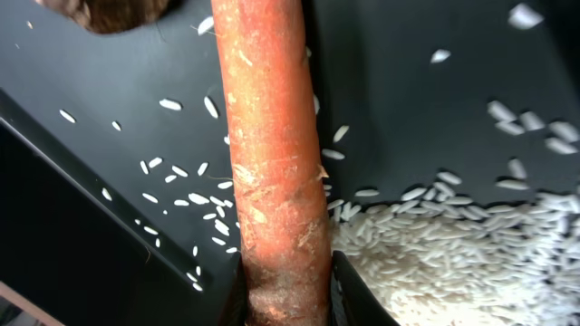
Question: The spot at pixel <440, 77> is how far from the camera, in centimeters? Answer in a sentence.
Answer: The distance between the lens and the spot at pixel <440, 77> is 7.0 centimeters.

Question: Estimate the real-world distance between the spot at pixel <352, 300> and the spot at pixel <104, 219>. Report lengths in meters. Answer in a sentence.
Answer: In the real scene, the spot at pixel <352, 300> and the spot at pixel <104, 219> are separated by 0.129 meters, point to point.

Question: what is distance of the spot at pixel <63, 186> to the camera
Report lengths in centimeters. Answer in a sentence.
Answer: The spot at pixel <63, 186> has a depth from the camera of 13.4 centimeters.

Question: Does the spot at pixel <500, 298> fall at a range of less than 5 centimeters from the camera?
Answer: no

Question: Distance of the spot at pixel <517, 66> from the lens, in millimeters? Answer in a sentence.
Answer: The spot at pixel <517, 66> appears at a camera distance of 65 millimeters.

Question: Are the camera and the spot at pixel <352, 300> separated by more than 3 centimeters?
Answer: yes

